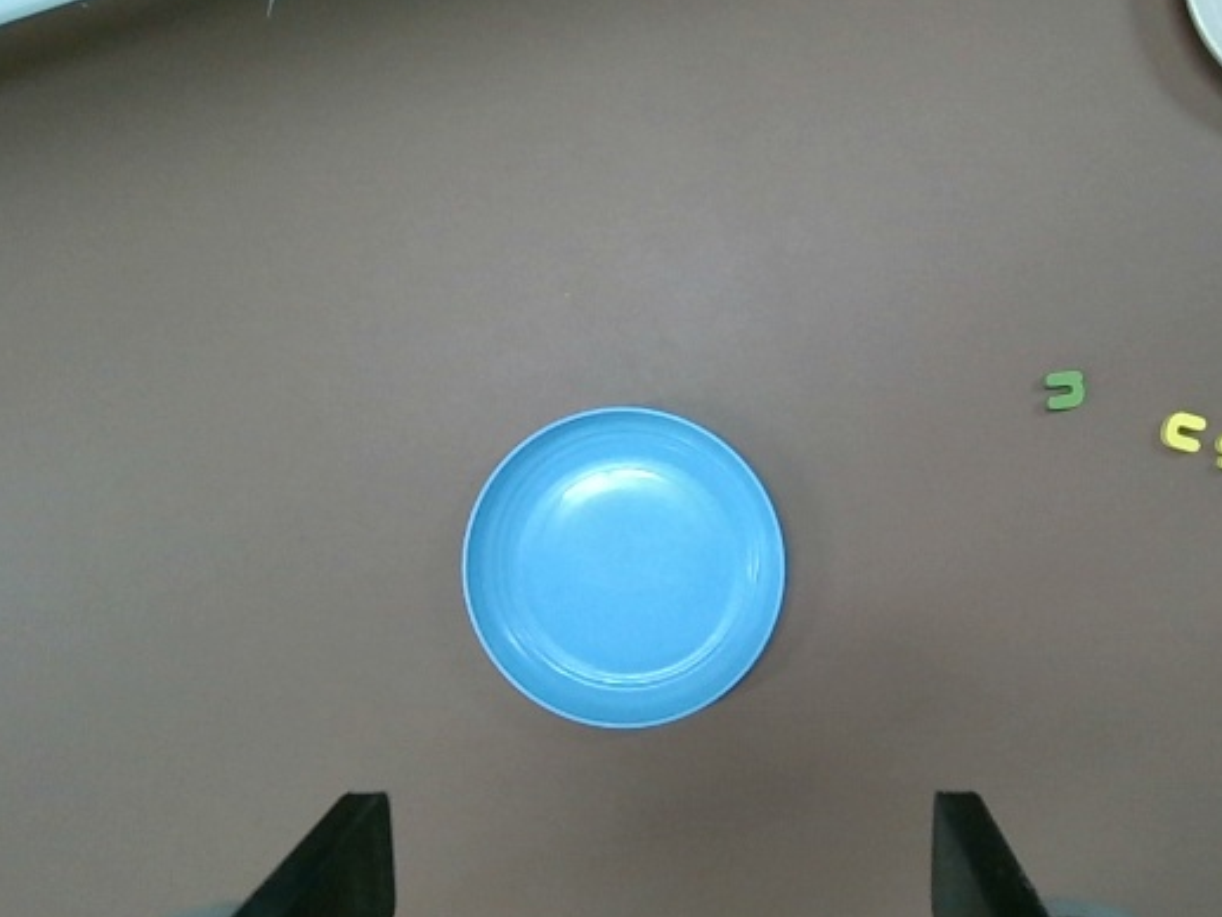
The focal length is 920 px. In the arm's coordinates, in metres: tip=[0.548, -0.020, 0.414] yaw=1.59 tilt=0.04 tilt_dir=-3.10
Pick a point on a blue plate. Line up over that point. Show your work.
Blue plate: pixel (625, 547)
Going straight down, the gripper lands at: (709, 531)
Offset right in the image ≈ -0.053 m
Offset up in the image ≈ -0.010 m
Image right, in the arm's axes = (cos(yaw), sin(yaw)) = (cos(1.59), sin(1.59)) = (-0.019, 1.000)
Image up, in the arm's axes = (-sin(yaw), cos(yaw)) = (-1.000, -0.019)
Move = offset right · image right + offset up · image up = -0.053 · (-0.019, 1.000) + (-0.010) · (-1.000, -0.019) = (0.011, -0.053) m
Goal = tip + move = (0.548, -0.020) + (0.011, -0.053) = (0.559, -0.073) m
Distance to move = √(0.011² + (-0.053)²) = 0.054 m
Already lined up (within 0.02 m)? 0.054 ≥ 0.02, so no
